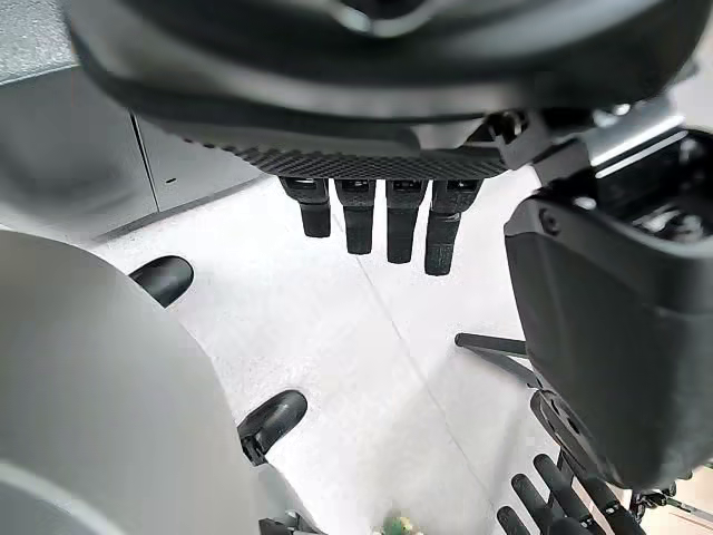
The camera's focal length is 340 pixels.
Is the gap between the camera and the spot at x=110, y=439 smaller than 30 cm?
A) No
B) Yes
B) Yes

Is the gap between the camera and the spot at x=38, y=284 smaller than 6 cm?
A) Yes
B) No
B) No

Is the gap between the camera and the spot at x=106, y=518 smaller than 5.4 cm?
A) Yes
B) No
B) No

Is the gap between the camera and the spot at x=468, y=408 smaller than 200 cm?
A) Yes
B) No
A) Yes

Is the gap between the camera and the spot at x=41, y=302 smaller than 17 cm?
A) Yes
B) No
A) Yes

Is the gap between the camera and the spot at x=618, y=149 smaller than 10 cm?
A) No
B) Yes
B) Yes

